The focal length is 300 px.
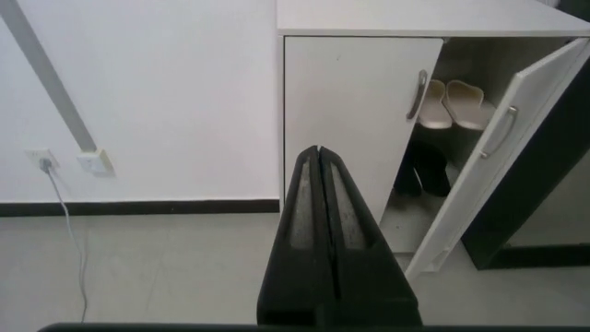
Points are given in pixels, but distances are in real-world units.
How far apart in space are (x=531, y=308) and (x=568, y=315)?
9.7cm

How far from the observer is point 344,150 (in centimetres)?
55.2

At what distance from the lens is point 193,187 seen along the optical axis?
974 mm

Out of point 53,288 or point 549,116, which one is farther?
point 53,288

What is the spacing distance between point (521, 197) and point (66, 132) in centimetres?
119.9

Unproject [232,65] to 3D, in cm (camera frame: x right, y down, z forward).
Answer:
(-14.5, -24.6, 70.5)

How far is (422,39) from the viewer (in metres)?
0.423

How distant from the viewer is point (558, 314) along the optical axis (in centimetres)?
87.3

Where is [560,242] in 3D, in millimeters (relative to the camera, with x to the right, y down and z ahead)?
(770, 208, 872)

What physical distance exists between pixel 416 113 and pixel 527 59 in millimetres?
259

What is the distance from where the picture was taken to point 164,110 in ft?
2.550

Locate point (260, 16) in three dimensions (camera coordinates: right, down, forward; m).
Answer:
(-0.073, -0.326, 0.637)

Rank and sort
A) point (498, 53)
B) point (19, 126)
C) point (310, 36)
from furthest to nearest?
point (19, 126) > point (498, 53) > point (310, 36)

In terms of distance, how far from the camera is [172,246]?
96.3 cm

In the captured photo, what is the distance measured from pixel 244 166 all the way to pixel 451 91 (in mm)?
581

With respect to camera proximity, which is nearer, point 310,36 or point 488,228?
point 310,36

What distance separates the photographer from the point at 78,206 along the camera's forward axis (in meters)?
0.997

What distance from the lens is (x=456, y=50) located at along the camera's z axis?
71.9 cm

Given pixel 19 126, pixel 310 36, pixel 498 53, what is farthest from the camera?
pixel 19 126

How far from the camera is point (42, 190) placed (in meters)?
0.954

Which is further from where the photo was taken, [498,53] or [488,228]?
[488,228]

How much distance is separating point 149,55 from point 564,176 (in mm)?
949

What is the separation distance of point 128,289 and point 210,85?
634mm
